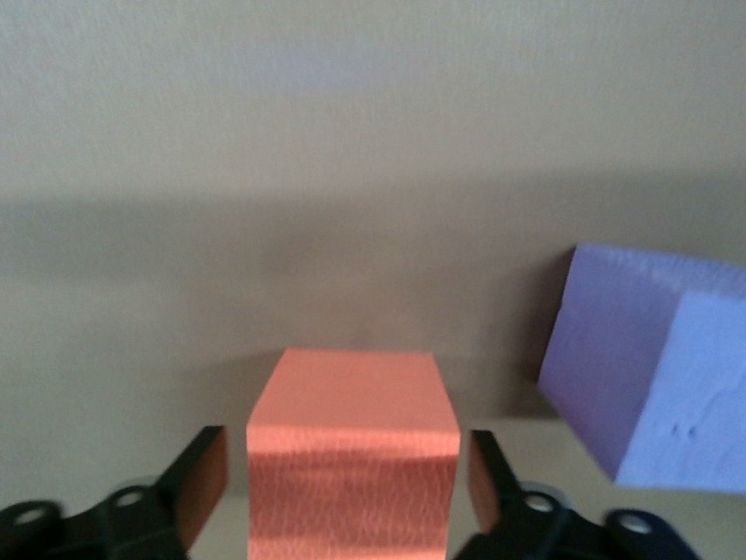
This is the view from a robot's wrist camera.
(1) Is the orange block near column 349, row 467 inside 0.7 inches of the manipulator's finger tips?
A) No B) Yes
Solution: A
